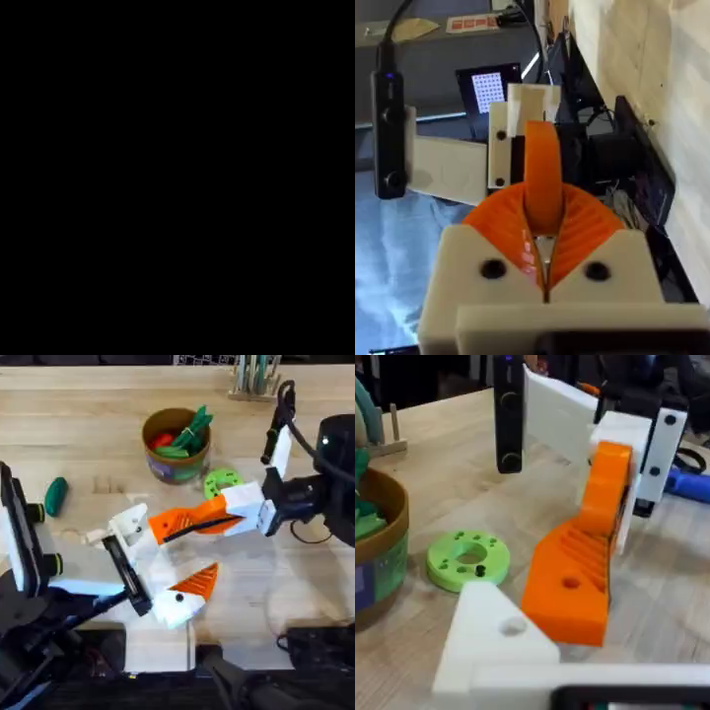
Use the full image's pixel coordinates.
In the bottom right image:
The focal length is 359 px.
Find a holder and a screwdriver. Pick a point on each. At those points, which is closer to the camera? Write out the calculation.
Holder: at (491, 636), depth: about 10.9 cm
Screwdriver: at (694, 485), depth: about 61.4 cm
Compare the depths: 10.9 < 61.4
Answer: holder
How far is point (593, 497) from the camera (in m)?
0.196
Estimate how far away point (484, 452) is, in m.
0.643
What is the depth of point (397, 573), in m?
0.312
